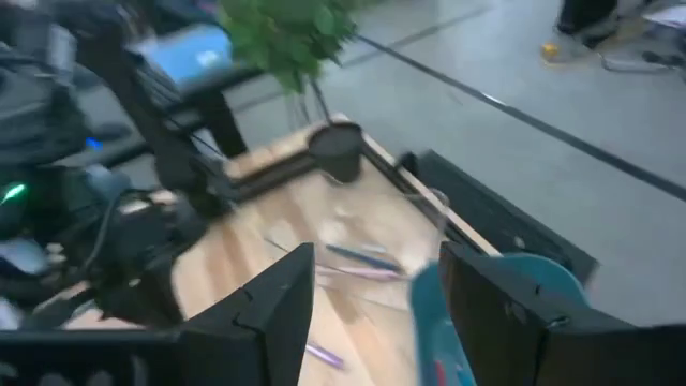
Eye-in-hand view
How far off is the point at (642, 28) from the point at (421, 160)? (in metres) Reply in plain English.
approx 2.66 metres
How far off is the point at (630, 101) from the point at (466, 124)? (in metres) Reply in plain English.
0.98 metres
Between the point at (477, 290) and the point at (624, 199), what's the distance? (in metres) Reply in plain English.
1.98 metres or so.
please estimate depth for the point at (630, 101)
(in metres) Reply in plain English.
It's about 2.11 metres away.
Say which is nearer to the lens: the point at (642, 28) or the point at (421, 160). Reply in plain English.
The point at (421, 160), I think.
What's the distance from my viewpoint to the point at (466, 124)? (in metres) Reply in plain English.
Estimated at 2.28 metres.
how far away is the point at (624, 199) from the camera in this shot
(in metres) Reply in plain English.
Roughly 1.60 metres.
